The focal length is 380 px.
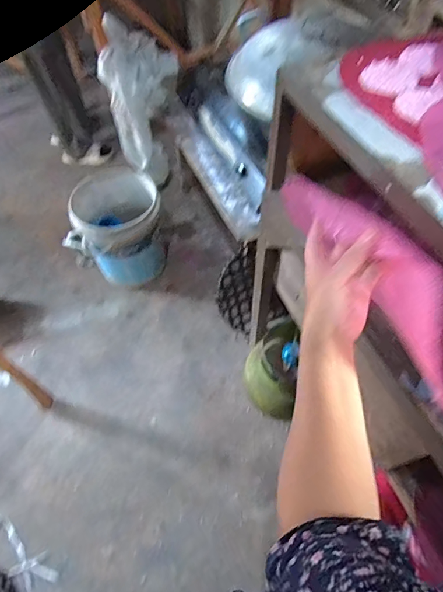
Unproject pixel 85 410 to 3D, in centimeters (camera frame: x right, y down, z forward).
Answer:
(-46.3, 38.7, 130.8)

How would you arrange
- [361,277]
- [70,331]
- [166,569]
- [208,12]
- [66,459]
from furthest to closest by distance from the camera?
1. [208,12]
2. [70,331]
3. [66,459]
4. [166,569]
5. [361,277]

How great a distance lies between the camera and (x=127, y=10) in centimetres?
123.6

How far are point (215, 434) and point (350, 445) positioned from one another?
99.2 centimetres

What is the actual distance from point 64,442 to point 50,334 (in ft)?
1.348

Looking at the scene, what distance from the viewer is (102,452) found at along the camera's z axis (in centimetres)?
126.0

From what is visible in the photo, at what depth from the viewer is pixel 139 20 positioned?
1281mm

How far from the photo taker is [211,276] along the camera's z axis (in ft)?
5.196

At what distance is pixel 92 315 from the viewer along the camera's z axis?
1517 mm

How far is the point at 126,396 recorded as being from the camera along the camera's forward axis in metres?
1.339

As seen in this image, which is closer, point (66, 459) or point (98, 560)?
point (98, 560)

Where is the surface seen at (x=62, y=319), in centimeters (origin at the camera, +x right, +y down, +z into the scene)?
(-62.7, 9.1, 151.9)

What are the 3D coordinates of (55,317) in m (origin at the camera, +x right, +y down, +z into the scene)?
(-0.659, 0.087, 1.525)

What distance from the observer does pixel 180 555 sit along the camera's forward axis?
108.5 cm

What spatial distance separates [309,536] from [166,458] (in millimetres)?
1030

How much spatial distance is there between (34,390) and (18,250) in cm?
75.7

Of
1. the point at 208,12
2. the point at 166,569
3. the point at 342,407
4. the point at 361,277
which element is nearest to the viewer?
the point at 342,407

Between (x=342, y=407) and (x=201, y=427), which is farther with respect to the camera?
(x=201, y=427)

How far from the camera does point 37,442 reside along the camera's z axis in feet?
4.254

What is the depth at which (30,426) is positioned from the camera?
1.334m

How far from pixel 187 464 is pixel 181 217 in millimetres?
1140

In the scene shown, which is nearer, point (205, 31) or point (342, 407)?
point (342, 407)

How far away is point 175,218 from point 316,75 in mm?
1339
